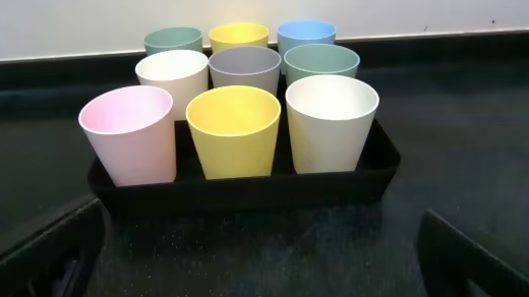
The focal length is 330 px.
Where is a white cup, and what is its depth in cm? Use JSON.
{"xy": [332, 122], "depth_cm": 24.6}
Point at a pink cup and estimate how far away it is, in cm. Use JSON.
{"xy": [129, 135], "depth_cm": 24.8}
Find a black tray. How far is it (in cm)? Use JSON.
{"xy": [250, 192], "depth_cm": 27.1}
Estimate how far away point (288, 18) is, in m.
0.469
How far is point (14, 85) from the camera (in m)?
0.503
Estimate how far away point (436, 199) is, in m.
0.289
